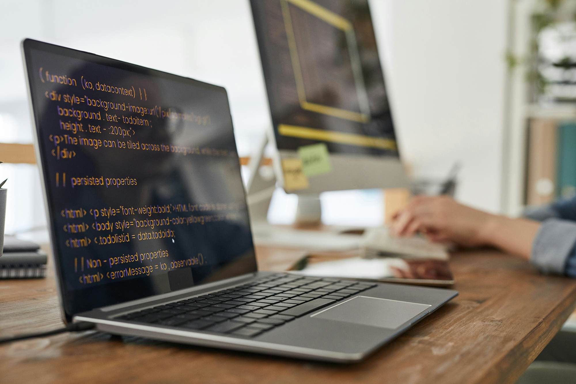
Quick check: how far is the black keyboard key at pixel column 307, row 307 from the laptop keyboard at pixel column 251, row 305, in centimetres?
Estimated: 4.3 cm.
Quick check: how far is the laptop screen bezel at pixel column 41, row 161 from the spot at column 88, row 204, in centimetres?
Estimated: 4.8 cm.
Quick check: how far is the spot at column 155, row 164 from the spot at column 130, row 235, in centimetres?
Estimated: 6.9 cm.
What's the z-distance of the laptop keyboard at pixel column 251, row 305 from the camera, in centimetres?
Roughly 51.7 cm.
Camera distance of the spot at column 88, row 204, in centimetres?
51.1 cm or so.
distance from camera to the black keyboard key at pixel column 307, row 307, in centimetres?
I'd estimate 51.5 cm.
